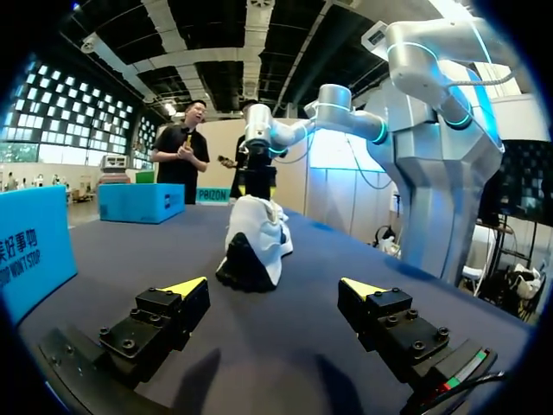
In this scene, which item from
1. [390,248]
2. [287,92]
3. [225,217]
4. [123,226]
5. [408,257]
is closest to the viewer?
[123,226]

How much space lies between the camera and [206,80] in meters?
4.247

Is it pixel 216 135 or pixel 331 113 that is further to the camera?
pixel 216 135

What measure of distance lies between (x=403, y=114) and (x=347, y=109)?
0.205 m

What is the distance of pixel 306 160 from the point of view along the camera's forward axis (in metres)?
2.363

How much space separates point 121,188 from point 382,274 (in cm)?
80.9

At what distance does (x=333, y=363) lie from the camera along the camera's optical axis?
0.109 metres

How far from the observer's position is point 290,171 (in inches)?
94.03

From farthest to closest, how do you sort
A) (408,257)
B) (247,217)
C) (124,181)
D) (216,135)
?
(124,181) → (216,135) → (408,257) → (247,217)

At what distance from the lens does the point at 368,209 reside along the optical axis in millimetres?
2645

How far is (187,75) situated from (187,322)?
5.592 m

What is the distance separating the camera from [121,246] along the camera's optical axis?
0.982 ft

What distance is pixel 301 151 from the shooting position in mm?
2381

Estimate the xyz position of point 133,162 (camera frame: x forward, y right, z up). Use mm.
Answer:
(4689, -4831, 1692)

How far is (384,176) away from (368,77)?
3.262m

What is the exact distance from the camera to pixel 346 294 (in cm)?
10.0

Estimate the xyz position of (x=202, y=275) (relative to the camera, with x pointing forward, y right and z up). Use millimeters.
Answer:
(259, -114, -100)

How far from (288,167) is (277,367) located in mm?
2383

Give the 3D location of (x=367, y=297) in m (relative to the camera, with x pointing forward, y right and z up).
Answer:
(0.075, 0.046, -0.042)

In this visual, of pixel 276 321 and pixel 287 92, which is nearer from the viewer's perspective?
pixel 276 321

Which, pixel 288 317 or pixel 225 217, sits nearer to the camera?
pixel 288 317

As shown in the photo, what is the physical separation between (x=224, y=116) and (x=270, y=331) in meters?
7.083

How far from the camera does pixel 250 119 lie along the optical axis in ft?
2.083
